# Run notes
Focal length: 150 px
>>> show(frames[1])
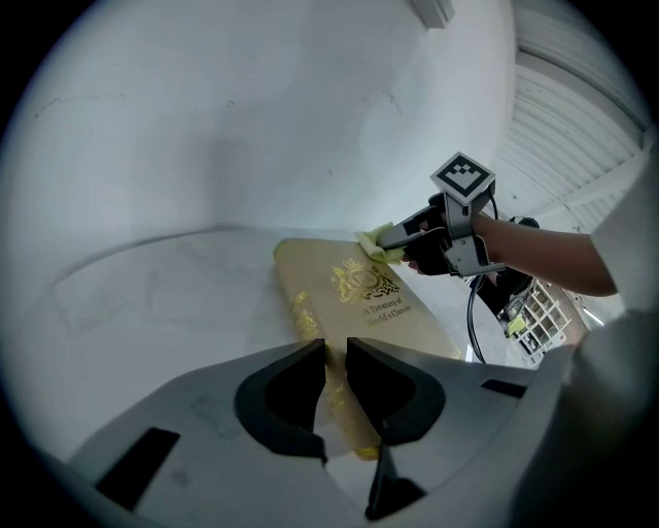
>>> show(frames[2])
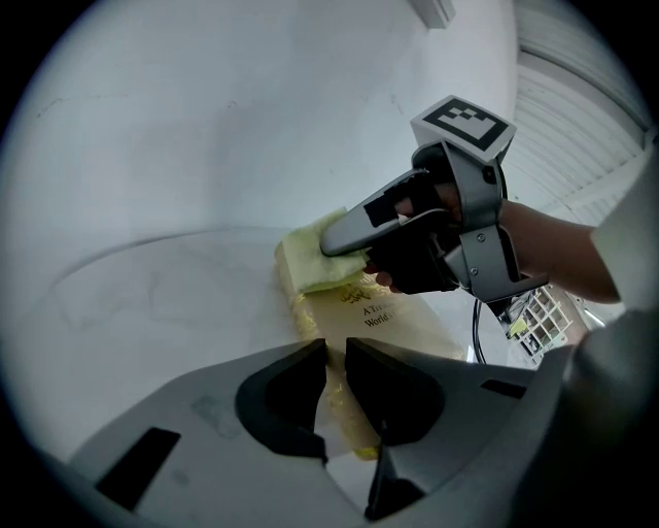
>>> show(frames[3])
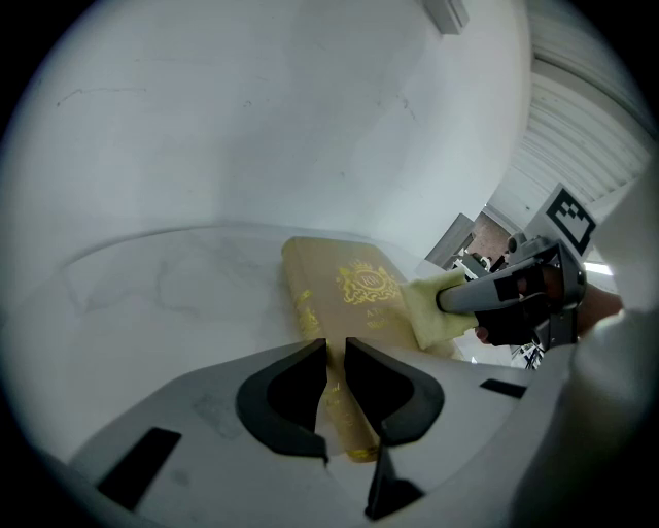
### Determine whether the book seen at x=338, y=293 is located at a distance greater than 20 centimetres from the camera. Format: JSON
{"result": false}

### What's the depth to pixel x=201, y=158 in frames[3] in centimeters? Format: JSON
{"result_cm": 13}

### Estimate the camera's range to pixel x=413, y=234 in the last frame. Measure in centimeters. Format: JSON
{"result_cm": 63}

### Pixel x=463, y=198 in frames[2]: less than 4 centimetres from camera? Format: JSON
{"result": false}

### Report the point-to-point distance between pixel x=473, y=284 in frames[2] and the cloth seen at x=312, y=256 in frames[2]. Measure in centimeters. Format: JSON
{"result_cm": 14}

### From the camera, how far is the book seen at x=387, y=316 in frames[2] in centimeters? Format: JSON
{"result_cm": 15}

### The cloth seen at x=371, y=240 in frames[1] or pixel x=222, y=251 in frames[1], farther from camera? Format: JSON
{"result": "cloth seen at x=371, y=240 in frames[1]"}

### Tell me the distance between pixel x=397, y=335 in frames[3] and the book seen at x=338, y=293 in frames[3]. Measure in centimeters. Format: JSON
{"result_cm": 7}

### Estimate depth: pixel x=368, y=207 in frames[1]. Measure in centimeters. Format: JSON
{"result_cm": 40}

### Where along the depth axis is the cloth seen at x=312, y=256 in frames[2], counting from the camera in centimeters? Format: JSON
{"result_cm": 15}

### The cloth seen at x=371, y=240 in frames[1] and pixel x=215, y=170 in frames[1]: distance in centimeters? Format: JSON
{"result_cm": 25}

